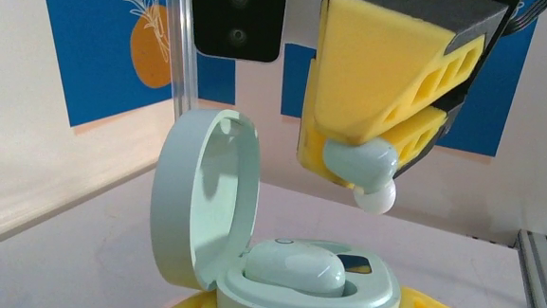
> Would denying that the earbud seen at [304, 267] is to the left of the lid be a mistake?
a) yes b) no
b
> Which way does the earbud seen at [304, 267] slide in the picture if it's pulled toward the lid, right or left?
a) left b) right
a
